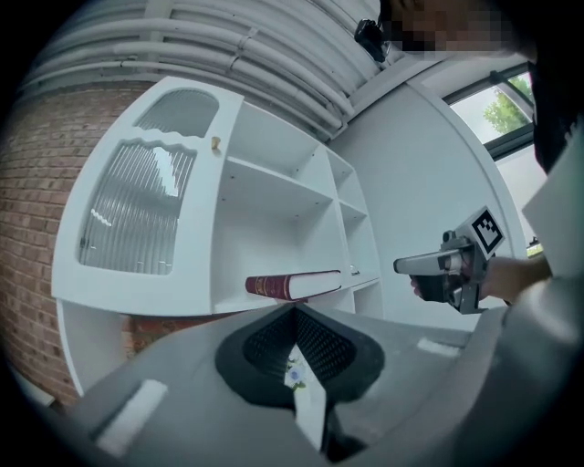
Query: How far away does pixel [300, 197] sit from the point where this was shot? Tell me briefly.
Result: Pixel [300, 197] appears at a camera distance of 47.1 centimeters.
Query: Which has the larger depth value, pixel [267, 297] or pixel [289, 132]? Use a full sentence.
Result: In this photo, of pixel [267, 297] and pixel [289, 132], the more distant one is pixel [289, 132].
Query: Tell me the distance between the camera and pixel [220, 254]. Use a full sentence.
Result: From the viewpoint of this photo, pixel [220, 254] is 42.5 centimeters away.
Query: What distance is pixel [309, 355] from the camera at? Use a full sentence.
Result: From where the picture was taken, pixel [309, 355] is about 7.7 centimeters away.
